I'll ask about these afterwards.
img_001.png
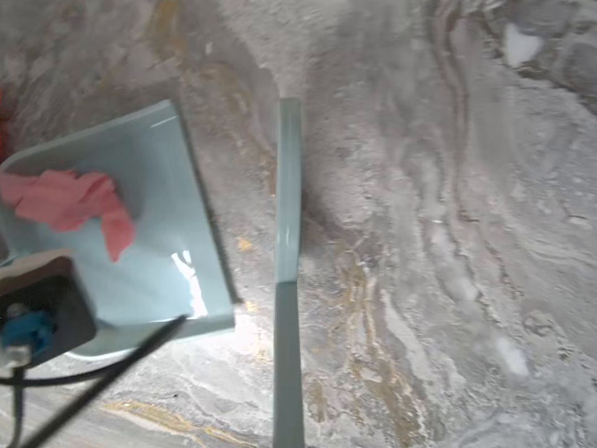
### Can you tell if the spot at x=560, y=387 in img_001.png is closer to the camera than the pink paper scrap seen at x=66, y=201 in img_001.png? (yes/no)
no

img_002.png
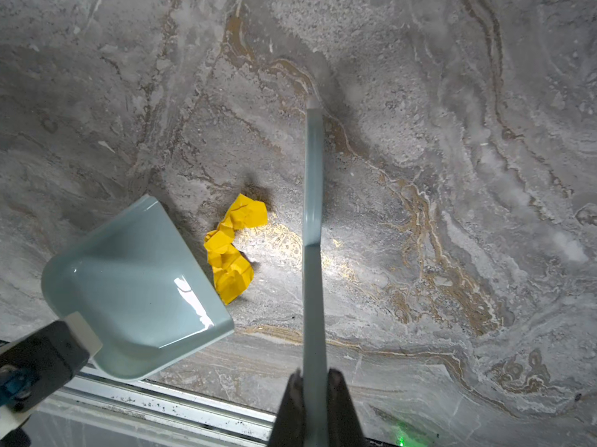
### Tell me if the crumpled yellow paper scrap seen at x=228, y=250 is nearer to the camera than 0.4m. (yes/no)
yes

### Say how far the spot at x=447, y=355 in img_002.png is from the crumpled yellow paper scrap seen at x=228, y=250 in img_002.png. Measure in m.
Close to 0.221m.

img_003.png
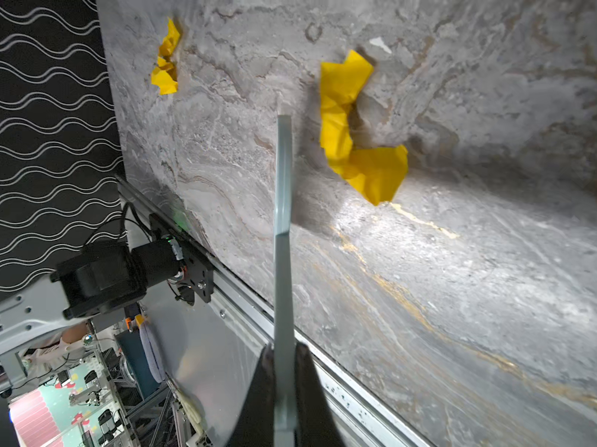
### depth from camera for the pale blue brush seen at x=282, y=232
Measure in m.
Around 0.128m.

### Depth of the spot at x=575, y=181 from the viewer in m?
The spot at x=575, y=181 sits about 0.116m away.

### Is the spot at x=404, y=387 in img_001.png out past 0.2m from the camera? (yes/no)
yes

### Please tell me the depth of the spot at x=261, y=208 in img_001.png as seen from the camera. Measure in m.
Looks like 0.240m.

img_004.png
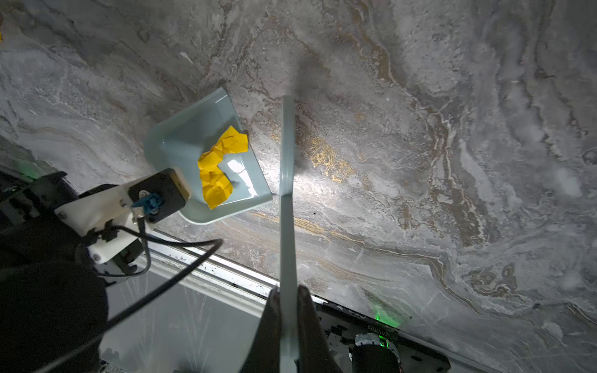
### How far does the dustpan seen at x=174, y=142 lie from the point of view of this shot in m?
About 0.262m.

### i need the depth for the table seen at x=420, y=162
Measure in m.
Maybe 0.208m.

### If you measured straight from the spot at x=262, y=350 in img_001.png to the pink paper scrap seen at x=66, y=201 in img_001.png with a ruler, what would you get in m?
Around 0.148m.

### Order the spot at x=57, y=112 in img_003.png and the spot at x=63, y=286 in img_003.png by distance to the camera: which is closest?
The spot at x=63, y=286 in img_003.png is nearer.

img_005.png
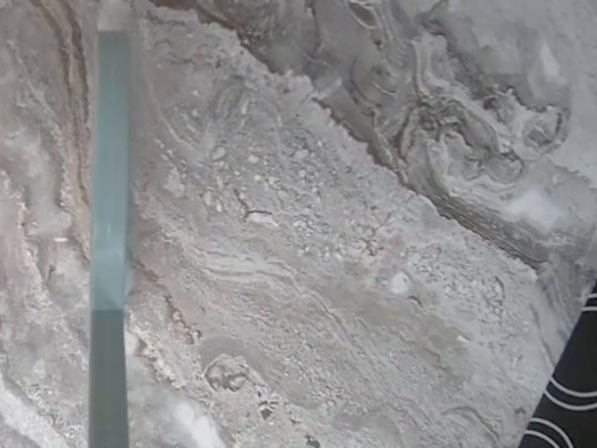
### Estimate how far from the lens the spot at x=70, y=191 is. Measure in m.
Estimated at 0.203m.

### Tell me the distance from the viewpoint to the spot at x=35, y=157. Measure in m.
The spot at x=35, y=157 sits about 0.193m away.

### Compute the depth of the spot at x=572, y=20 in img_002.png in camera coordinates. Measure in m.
About 0.169m from the camera.

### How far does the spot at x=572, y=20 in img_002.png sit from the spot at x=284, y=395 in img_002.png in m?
roughly 0.254m

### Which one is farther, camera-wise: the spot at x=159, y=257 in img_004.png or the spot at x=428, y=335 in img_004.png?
That would be the spot at x=159, y=257 in img_004.png.

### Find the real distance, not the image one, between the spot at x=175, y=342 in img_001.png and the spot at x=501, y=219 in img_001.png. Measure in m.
It comes to 0.223m.

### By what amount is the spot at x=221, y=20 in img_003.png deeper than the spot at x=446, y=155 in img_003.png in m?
Something like 0.079m.

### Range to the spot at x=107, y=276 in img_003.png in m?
The spot at x=107, y=276 in img_003.png sits about 0.312m away.

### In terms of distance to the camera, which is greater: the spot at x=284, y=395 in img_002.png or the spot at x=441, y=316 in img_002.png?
The spot at x=441, y=316 in img_002.png is the farther one.

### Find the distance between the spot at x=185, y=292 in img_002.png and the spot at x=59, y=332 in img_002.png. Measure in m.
My estimate is 0.104m.

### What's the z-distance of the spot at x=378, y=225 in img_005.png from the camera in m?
0.287m from the camera.

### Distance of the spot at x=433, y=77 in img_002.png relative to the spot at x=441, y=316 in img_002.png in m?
~0.182m

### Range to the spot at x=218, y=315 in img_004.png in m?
The camera is 0.370m from the spot at x=218, y=315 in img_004.png.

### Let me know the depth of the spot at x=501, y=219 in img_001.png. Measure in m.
Somewhere near 0.242m.

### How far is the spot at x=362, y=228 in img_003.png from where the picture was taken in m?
It's about 0.189m away.

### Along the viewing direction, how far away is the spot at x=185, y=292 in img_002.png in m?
The depth is 0.275m.

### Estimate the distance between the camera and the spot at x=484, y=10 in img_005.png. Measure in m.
That's 0.296m.

